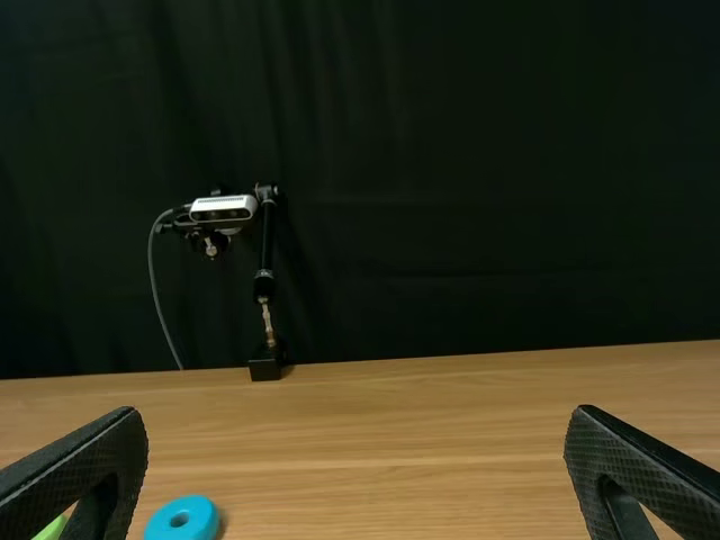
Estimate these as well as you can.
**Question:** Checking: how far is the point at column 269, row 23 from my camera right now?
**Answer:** The point at column 269, row 23 sits about 68.3 cm away.

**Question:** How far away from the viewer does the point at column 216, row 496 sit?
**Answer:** I'd say 43.4 cm.

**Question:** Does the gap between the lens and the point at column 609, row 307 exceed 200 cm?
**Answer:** No.

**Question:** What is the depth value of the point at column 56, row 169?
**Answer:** Its depth is about 78.1 cm.

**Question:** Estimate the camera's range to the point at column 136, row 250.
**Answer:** It's roughly 80.5 cm from the lens.

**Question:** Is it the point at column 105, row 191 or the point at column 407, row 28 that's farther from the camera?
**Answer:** The point at column 105, row 191 is deeper.

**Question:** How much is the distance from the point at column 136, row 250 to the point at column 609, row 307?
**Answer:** I'd say 83.8 cm.

